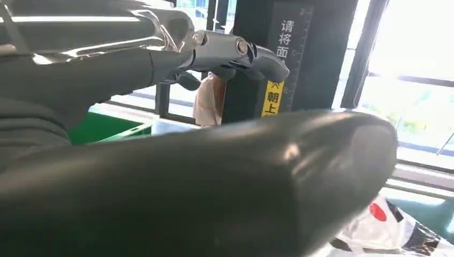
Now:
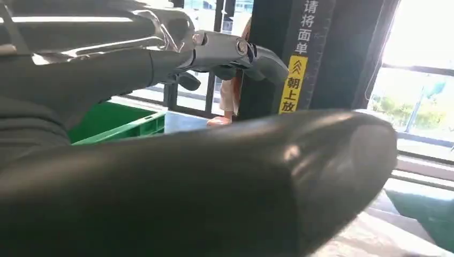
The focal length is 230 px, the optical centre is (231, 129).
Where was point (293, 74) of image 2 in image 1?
[273, 89]
